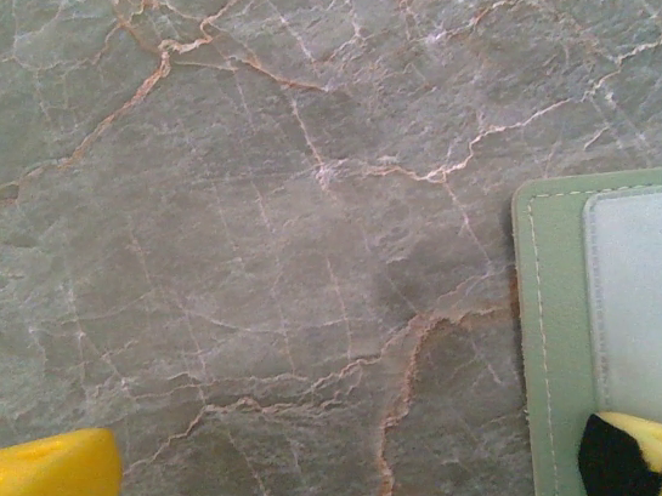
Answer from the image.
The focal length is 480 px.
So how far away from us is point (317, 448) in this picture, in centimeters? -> About 10.6 cm
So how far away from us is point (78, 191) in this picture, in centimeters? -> About 12.5 cm
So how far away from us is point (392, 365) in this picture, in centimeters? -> About 10.4 cm
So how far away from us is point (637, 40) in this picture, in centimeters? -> About 10.1 cm
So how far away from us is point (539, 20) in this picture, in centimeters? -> About 10.6 cm
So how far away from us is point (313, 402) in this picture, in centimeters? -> About 10.7 cm
